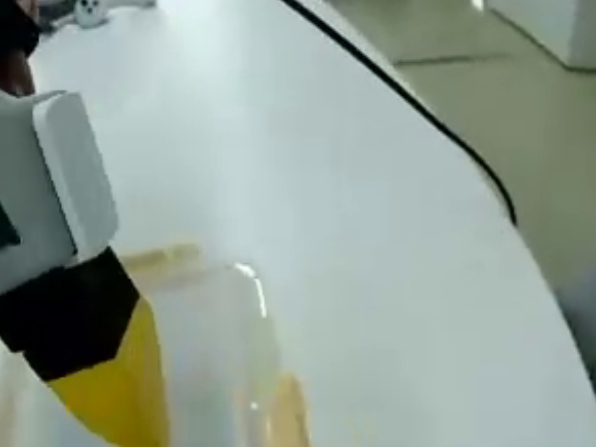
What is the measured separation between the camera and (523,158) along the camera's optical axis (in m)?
1.547

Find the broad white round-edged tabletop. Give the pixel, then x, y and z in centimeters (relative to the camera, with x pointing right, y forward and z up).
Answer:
(386,195), at (5.8, 28.2, 1.9)

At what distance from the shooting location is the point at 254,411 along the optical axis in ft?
0.627

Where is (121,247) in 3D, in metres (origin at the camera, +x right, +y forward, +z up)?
(-0.113, 0.265, -0.014)

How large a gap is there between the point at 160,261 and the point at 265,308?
0.074 meters

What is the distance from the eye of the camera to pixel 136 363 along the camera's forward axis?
0.088 metres

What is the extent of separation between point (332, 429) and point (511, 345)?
10.7 cm

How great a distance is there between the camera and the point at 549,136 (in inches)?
64.50

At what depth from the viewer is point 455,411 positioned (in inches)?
7.37

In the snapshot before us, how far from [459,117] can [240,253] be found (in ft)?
5.542

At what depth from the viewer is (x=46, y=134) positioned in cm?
6.4

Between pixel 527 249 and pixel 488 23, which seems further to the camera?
pixel 488 23

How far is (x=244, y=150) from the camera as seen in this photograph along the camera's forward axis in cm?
32.1

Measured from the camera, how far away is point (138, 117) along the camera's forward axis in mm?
368

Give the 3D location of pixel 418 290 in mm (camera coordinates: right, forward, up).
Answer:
(68, 234, -35)

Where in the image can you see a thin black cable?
(343, 39)

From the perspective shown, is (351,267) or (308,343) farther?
(351,267)

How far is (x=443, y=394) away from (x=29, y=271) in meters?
0.189

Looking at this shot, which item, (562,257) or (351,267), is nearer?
(351,267)
